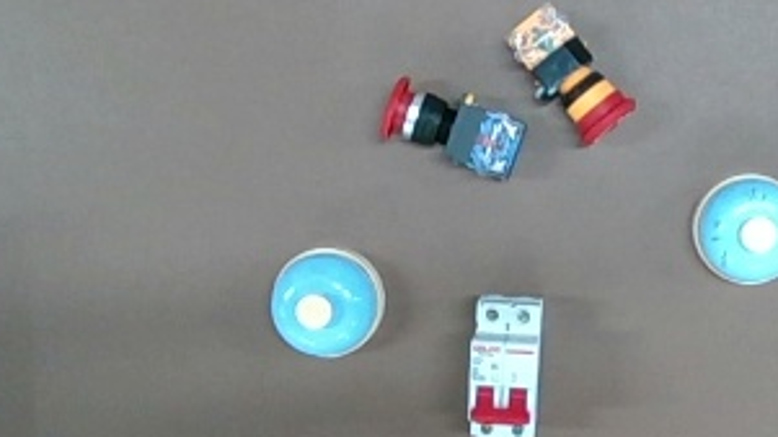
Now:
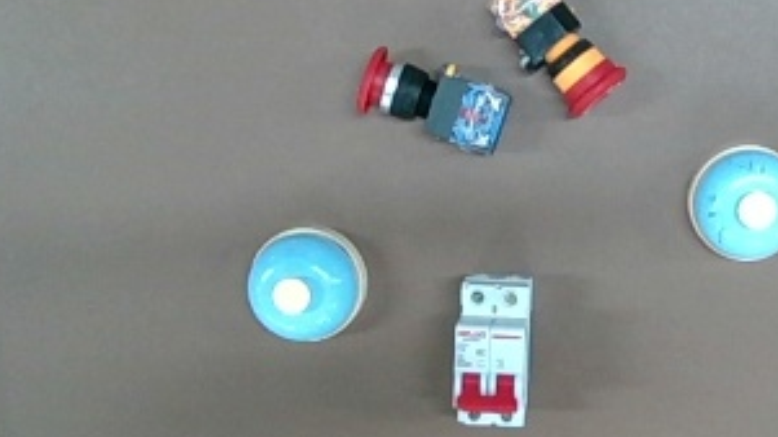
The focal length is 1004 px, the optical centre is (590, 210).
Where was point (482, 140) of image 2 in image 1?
[498, 166]
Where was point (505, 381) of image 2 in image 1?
[518, 394]
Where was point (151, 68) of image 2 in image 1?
[184, 95]
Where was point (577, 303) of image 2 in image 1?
[586, 323]
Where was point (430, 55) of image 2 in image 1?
[450, 85]
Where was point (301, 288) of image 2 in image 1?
[323, 305]
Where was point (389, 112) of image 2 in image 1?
[410, 138]
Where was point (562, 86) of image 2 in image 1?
[574, 116]
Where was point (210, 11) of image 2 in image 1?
[242, 42]
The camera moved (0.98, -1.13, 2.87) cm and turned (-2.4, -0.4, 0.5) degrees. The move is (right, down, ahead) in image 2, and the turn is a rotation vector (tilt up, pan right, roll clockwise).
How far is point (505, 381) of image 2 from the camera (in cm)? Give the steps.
In image 1: (518, 394)
Lens distortion: small
Without the rotation = (518, 394) rotated by (2.4, 0.4, -0.5) degrees = (527, 351)
Parallax in y = 351 − 381 = -30 px
Pixels from centre = 351 − 210 = 141 px
Depth = (focal length × move down − pixels from centre × move ahead) ÷ parallax = (1004 × (-1.13) − 141 × 2.87) ÷ (-30) = (-1134.52 − 404.67) ÷ (-30) = -1539.19 ÷ (-30) = 51.3 cm
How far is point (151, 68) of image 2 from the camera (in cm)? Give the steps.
In image 1: (184, 95)
Lens distortion: small
Without the rotation = (184, 95) rotated by (2.4, 0.4, -0.5) degrees = (189, 56)
Parallax in x = 189 − 151 = 38 px
Pixels from centre = 189 − 590 = -401 px
Depth = (focal length × move right − pixels from centre × move ahead) ÷ parallax = (1004 × 0.98 − (-401) × 2.87) ÷ 38 = (983.92 − (-1150.87)) ÷ 38 = 2134.79 ÷ 38 = 56.2 cm
